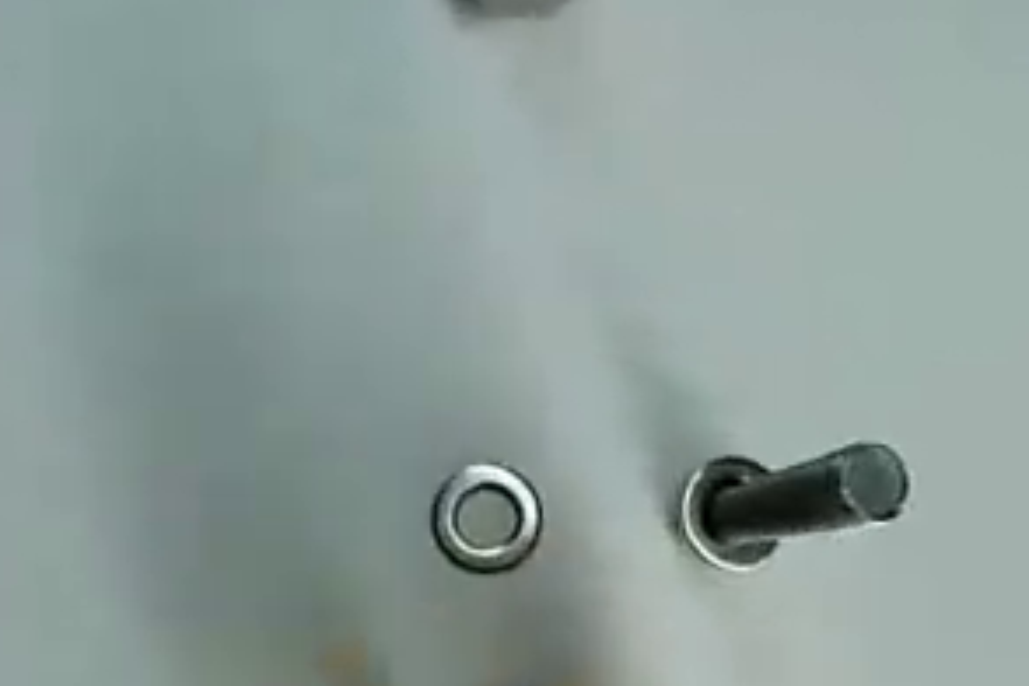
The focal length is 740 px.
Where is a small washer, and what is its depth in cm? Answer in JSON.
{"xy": [474, 481], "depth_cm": 12.8}
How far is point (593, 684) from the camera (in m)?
0.12
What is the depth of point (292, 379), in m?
0.13
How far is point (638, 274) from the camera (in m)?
0.14
